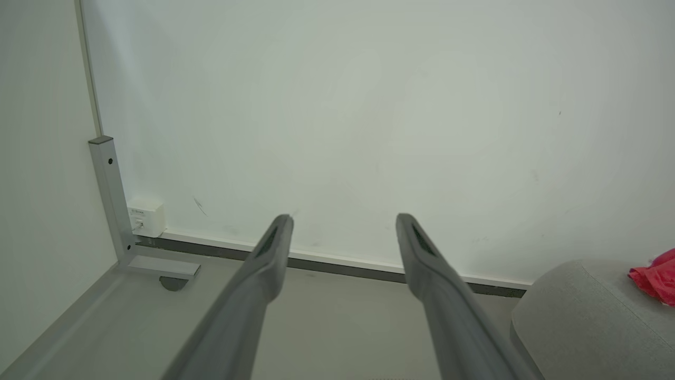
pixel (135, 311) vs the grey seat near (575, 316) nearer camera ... the grey seat near (575, 316)
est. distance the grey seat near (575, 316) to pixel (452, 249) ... 33.4 cm
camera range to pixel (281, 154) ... 64.2 cm
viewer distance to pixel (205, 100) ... 58.0 cm
